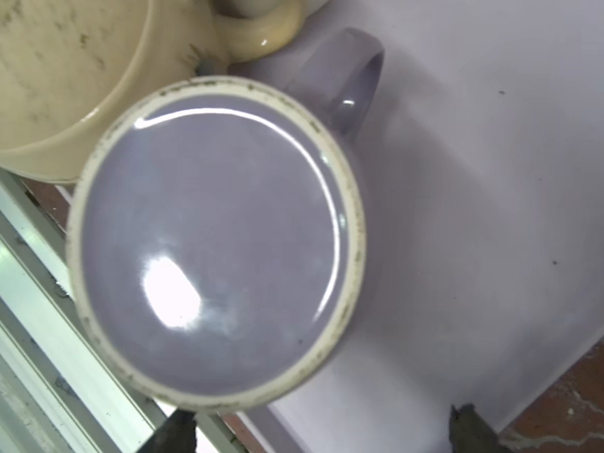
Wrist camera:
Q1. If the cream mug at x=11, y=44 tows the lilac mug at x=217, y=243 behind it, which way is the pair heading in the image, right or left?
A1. left

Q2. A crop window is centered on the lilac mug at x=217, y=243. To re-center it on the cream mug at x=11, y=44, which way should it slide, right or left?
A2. left

